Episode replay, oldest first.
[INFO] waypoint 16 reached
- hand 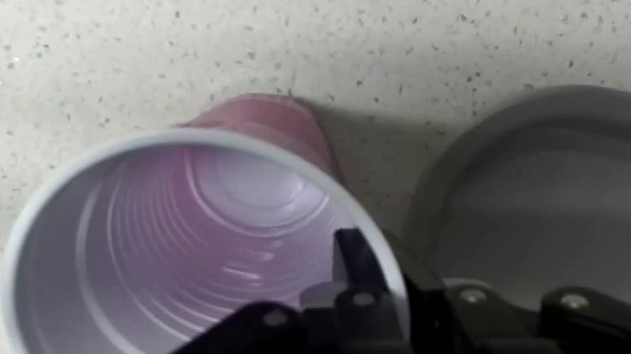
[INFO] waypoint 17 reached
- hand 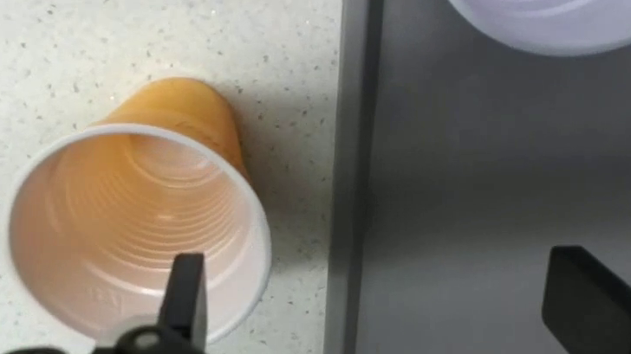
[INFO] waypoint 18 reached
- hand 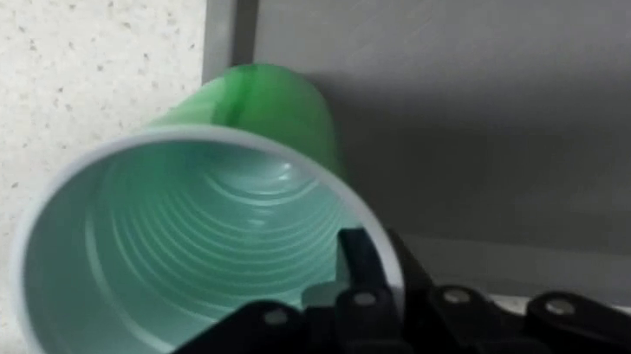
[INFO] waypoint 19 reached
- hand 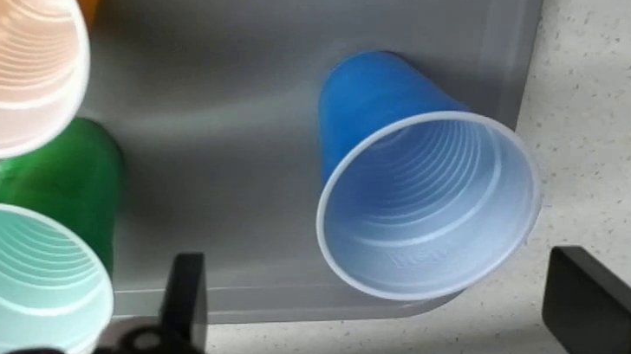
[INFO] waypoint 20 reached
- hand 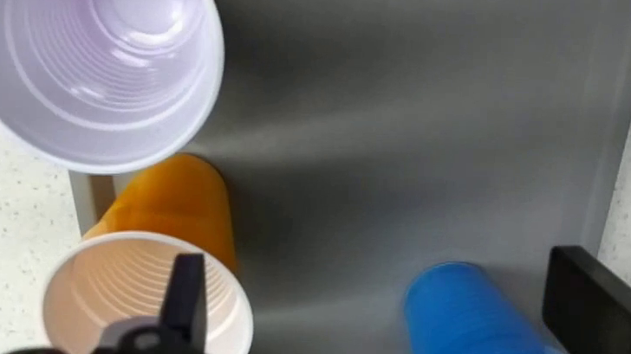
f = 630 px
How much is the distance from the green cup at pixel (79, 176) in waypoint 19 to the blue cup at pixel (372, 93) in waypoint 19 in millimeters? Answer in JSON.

{"value_mm": 147}

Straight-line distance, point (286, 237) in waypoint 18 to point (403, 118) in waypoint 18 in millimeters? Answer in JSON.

{"value_mm": 91}

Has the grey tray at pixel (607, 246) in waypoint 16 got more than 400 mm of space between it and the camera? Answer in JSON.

{"value": false}

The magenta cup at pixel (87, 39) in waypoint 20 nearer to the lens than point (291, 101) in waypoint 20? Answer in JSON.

{"value": true}

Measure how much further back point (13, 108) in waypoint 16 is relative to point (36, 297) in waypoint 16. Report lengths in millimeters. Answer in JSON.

{"value_mm": 91}

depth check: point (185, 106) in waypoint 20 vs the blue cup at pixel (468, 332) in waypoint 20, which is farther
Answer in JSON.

{"value": "blue cup at pixel (468, 332) in waypoint 20"}

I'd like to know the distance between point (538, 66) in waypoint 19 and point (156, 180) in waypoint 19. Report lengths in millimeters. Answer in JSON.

{"value_mm": 232}

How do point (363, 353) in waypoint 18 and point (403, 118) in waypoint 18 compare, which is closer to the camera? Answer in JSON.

{"value": "point (363, 353) in waypoint 18"}

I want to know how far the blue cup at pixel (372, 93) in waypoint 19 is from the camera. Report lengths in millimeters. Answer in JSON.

{"value_mm": 287}

